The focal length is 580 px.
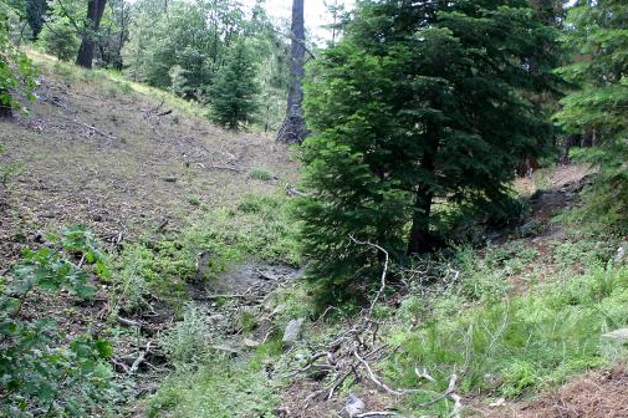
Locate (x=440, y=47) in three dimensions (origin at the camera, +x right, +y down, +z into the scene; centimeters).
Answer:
(166, -212, 787)

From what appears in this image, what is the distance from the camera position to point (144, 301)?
29.6ft

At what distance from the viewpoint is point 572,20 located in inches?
283

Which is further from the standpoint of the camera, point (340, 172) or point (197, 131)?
point (197, 131)

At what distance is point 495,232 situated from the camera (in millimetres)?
8975

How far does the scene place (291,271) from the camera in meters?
11.2

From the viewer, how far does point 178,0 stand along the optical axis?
39.2m

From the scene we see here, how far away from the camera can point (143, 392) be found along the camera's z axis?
7.05 metres

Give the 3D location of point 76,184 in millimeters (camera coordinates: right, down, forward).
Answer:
(-4909, -496, 11762)

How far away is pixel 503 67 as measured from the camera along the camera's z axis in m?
8.61

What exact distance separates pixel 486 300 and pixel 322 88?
366cm

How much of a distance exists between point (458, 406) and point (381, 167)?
455 cm

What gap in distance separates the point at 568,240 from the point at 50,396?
237 inches

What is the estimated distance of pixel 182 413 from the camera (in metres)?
6.08

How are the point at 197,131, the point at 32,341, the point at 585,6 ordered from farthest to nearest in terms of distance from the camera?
the point at 197,131, the point at 585,6, the point at 32,341

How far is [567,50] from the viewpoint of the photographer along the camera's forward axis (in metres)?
9.04

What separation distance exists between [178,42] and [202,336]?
94.2ft

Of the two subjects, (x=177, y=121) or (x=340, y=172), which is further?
(x=177, y=121)

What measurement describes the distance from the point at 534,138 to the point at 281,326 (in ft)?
15.3

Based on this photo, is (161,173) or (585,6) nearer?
(585,6)

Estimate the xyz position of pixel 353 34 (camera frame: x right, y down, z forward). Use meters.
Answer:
(0.57, -2.56, 8.71)

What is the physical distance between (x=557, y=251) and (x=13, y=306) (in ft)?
19.1

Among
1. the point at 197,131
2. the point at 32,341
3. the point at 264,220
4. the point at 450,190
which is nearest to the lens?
the point at 32,341
